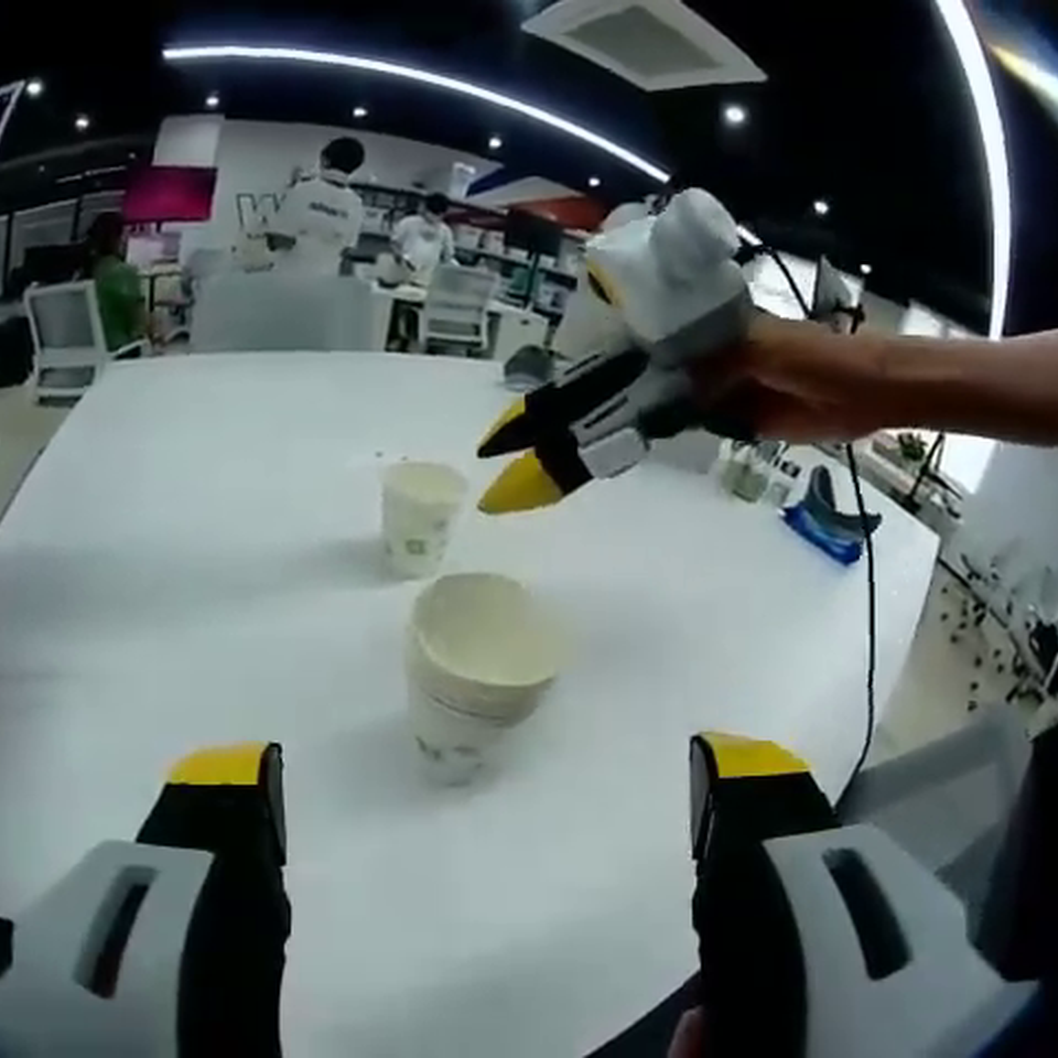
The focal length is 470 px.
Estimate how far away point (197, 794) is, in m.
0.070
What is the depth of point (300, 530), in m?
0.434
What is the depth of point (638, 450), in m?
0.244
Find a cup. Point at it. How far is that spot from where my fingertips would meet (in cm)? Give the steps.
Where the fingertips would meet: pixel (474, 712), depth ≈ 12.4 cm
Cup: pixel (424, 494), depth ≈ 38.2 cm
Ahead = object depth - fingertip depth = 38.2 - 12.4 = 25.8 cm
Right of the fingertips ≈ -4.6 cm
Down from the fingertips ≈ -8.2 cm
Straight-line distance = √(ahead² + right² + down²) = √(25.8² + (-4.6)² + (-8.2)²) = 27.5 cm
